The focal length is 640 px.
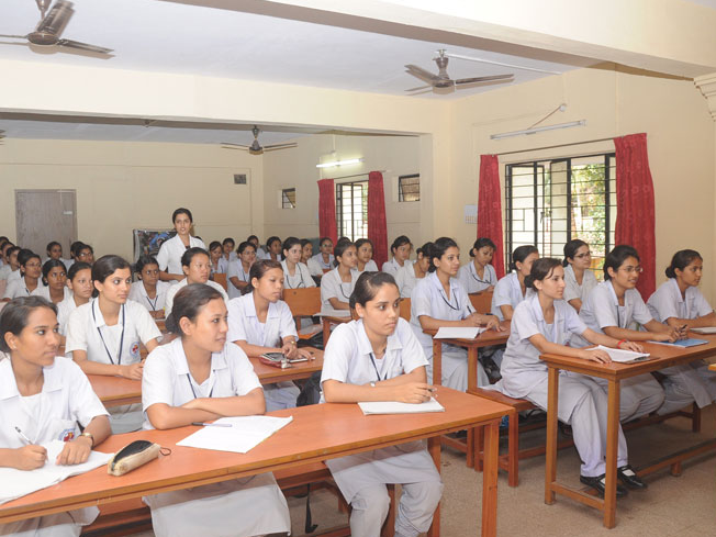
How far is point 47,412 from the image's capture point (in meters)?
2.39

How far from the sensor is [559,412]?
13.0ft

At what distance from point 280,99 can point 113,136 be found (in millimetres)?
5980

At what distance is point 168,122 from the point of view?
10.4 m

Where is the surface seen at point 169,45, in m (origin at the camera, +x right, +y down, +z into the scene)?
(-1.79, -2.11, 6.06)

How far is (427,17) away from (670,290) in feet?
9.52

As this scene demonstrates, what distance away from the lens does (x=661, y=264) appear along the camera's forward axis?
22.5 feet

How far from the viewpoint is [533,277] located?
13.4ft

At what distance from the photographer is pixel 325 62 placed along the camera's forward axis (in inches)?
270

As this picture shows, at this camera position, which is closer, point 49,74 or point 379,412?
point 379,412

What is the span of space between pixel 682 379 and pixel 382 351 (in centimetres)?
274

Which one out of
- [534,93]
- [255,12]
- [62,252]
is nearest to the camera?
[255,12]

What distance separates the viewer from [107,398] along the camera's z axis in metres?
2.97

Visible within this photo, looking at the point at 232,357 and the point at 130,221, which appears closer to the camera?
the point at 232,357

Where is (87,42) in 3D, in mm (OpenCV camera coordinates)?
(-2528, -2112, 5931)

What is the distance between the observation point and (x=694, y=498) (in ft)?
12.9

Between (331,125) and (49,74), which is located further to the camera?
(331,125)

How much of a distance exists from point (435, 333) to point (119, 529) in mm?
2711

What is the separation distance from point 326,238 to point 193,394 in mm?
7690

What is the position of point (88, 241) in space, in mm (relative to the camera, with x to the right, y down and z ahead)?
(-5506, -561, 12946)

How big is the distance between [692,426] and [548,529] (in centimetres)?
235

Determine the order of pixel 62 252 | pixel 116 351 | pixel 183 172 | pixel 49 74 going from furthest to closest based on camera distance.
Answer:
pixel 183 172 > pixel 62 252 > pixel 49 74 > pixel 116 351

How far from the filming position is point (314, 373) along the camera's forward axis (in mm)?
3860
